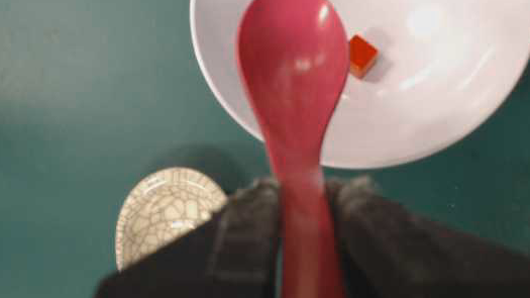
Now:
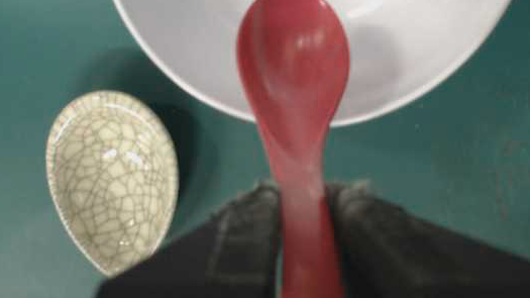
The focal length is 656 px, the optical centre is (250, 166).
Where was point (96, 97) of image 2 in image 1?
[168, 172]
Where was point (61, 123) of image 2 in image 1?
[134, 196]
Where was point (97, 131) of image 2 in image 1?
[163, 209]
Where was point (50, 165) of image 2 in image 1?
[120, 235]
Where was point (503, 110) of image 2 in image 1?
[528, 189]
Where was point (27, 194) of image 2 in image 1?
[87, 279]
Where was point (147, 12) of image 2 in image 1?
[226, 83]
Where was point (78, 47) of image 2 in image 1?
[149, 144]
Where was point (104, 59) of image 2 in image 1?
[172, 153]
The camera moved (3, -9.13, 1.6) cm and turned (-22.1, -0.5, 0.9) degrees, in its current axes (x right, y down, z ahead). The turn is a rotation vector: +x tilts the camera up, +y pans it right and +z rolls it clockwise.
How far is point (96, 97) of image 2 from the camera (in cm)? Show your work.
Match in image 1: (168, 172)
Lens distortion: small
With the camera's turn undone = (168, 172) rotated by (22.1, 0.5, -0.9) degrees = (166, -92)
Shift in y = -92 - 97 = -189 px
Pixels from centre = -92 - 166 = -258 px
Depth = (focal length · move down - pixels from centre · move ahead) / shift = (656 · (-9.13) - (-258) · 1.6) / (-189) = (-5989.28 - (-412.8)) / (-189) = -5576.48 / (-189) = 29.5 cm
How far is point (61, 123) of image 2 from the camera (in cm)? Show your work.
Match in image 1: (134, 196)
Lens distortion: small
With the camera's turn undone = (134, 196) rotated by (22.1, 0.5, -0.9) degrees = (132, -64)
Shift in y = -64 - 123 = -187 px
Pixels from centre = -64 - 166 = -230 px
Depth = (focal length · move down - pixels from centre · move ahead) / shift = (656 · (-9.13) - (-230) · 1.6) / (-187) = (-5989.28 - (-368)) / (-187) = -5621.28 / (-187) = 30.1 cm
